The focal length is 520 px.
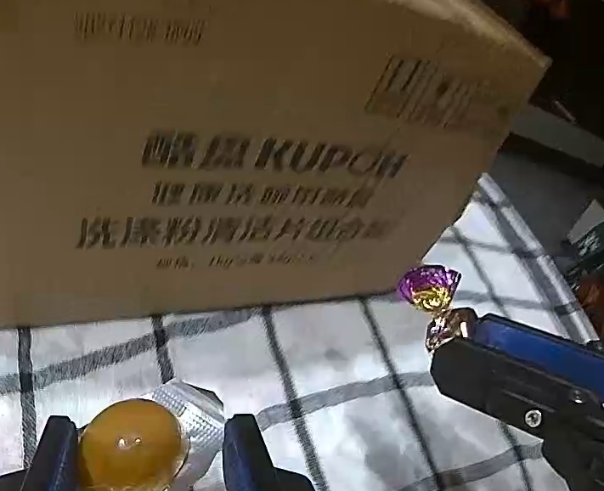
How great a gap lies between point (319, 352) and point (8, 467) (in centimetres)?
14.3

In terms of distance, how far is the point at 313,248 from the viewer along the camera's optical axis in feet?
0.71

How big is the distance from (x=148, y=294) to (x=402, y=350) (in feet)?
0.44

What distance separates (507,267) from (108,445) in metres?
0.34

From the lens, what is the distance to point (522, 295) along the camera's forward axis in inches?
13.96

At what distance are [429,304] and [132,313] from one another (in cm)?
11.6

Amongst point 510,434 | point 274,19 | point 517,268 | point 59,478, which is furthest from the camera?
point 517,268

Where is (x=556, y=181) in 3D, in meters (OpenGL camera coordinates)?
(1.591, 0.412, -2.939)

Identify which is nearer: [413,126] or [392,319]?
[413,126]

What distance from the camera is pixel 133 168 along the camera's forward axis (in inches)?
5.74

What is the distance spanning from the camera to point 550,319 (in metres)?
0.35

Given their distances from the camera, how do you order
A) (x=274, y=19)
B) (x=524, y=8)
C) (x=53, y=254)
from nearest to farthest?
1. (x=274, y=19)
2. (x=53, y=254)
3. (x=524, y=8)

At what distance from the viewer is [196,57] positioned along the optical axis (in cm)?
12.8

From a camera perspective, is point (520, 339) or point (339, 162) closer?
point (520, 339)

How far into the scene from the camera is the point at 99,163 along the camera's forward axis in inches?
5.47

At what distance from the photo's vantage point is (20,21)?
3.85 inches

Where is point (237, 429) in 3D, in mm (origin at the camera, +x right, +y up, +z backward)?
(-13, -40, -108)

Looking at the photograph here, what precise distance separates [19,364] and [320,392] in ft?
0.41

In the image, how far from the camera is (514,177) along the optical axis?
2.61 m

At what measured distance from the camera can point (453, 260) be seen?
0.34m

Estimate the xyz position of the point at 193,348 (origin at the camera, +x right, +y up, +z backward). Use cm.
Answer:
(-4.4, -4.3, -21.0)

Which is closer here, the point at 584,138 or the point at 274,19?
the point at 274,19

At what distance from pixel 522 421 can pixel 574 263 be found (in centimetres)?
51.5
